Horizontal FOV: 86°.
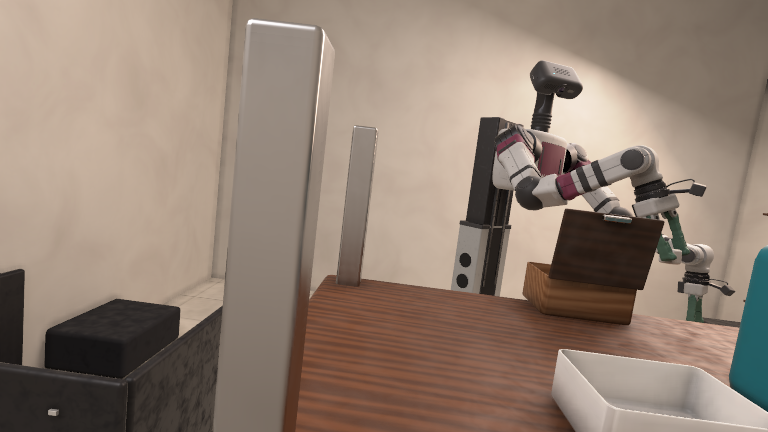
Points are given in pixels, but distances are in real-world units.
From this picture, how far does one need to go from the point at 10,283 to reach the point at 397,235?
2279 millimetres

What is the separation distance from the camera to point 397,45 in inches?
122.27

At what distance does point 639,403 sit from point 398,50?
9.855 feet

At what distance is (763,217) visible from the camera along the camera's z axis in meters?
2.914

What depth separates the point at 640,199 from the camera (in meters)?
0.904

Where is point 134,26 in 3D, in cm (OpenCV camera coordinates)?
(-125.6, -95.4, 207.9)

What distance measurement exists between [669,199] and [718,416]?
1.861 feet

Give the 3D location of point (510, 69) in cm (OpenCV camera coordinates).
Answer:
(94.7, -109.7, 309.1)

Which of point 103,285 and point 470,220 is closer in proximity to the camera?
point 470,220

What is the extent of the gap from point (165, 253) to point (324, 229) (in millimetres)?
1131

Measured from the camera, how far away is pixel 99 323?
188.6 centimetres

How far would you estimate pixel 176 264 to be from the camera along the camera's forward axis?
2781 millimetres

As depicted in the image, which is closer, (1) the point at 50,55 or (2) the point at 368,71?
(1) the point at 50,55

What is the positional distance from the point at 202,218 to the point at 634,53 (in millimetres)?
3421

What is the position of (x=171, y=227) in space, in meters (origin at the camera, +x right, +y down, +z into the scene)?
(-1.369, 0.074, 2.661)

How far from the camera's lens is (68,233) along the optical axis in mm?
1823

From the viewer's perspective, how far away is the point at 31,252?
164.7cm

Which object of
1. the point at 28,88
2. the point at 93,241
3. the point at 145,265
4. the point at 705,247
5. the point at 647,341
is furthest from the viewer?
the point at 145,265

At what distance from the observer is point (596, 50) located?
10.013 ft

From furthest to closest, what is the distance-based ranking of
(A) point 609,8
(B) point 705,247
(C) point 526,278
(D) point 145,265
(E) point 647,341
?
1. (A) point 609,8
2. (D) point 145,265
3. (B) point 705,247
4. (C) point 526,278
5. (E) point 647,341

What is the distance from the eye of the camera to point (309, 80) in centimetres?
25.4

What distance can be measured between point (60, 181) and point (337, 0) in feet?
7.335
